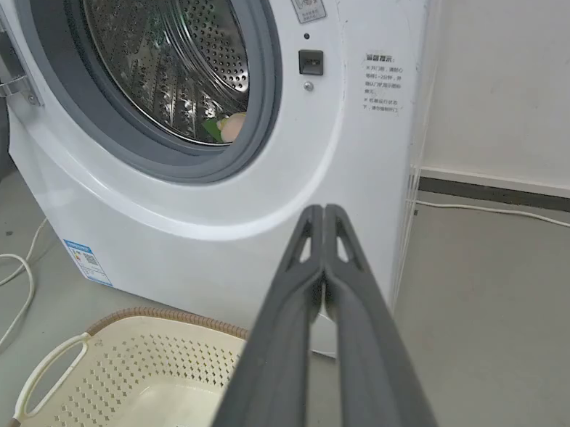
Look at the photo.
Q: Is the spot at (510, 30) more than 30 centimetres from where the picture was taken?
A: Yes
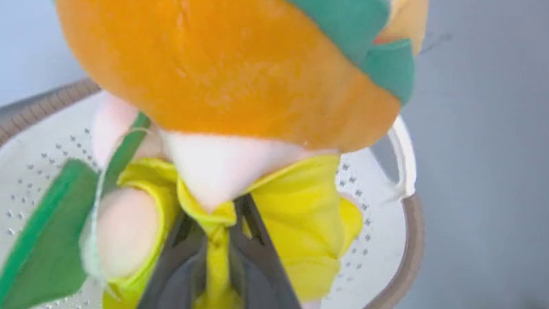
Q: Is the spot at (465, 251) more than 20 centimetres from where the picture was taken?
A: Yes
